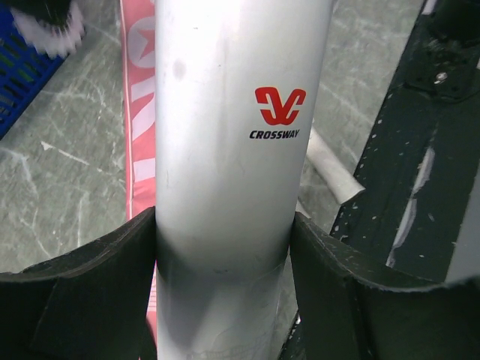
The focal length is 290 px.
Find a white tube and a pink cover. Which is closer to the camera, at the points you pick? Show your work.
White tube: pixel (238, 61), depth ≈ 8.6 cm
Pink cover: pixel (137, 11), depth ≈ 43.1 cm
Comparison: 8.6 < 43.1
Closer to the camera: white tube
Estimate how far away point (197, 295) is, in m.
0.118
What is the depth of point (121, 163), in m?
0.402
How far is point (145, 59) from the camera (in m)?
0.408
